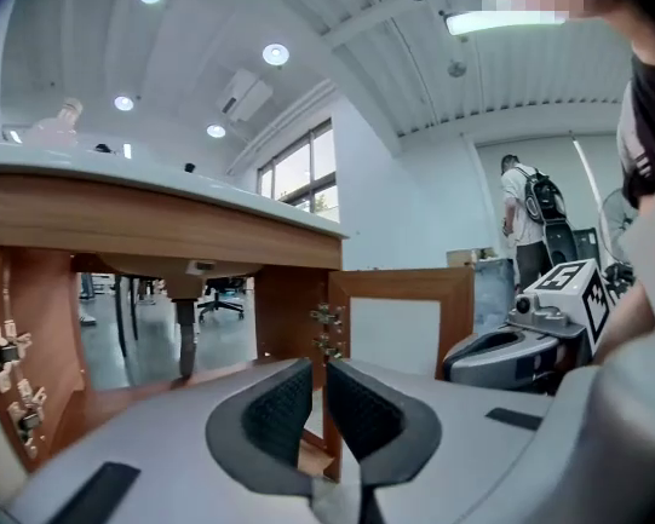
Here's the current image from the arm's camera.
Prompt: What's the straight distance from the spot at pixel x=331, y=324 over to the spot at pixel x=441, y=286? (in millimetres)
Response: Around 238 mm.

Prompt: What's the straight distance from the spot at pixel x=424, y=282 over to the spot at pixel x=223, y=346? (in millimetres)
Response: Around 1161 mm.

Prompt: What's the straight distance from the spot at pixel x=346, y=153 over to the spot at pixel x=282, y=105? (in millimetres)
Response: Around 2609 mm.

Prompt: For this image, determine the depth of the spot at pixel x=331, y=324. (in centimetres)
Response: Maybe 39.6 cm.

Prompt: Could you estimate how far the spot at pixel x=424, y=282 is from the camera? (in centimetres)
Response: About 28.8 cm.

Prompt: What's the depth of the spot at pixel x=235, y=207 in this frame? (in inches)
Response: It's roughly 8.9 in from the lens.

